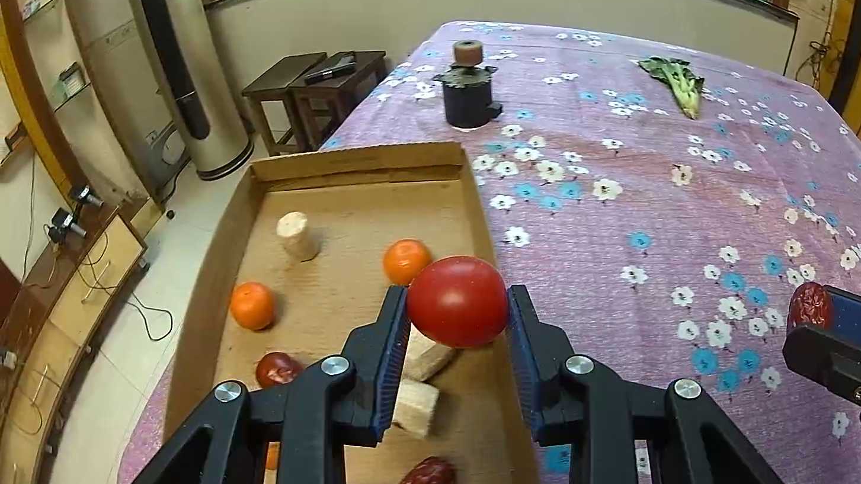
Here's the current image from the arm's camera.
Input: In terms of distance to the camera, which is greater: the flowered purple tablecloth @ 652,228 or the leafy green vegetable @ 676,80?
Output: leafy green vegetable
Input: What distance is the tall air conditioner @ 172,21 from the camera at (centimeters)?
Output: 113
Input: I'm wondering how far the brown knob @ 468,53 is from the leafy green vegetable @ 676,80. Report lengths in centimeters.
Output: 34
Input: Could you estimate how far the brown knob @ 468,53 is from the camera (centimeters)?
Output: 38
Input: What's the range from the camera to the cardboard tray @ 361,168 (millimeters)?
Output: 323
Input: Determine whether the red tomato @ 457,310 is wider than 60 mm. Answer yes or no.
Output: No.
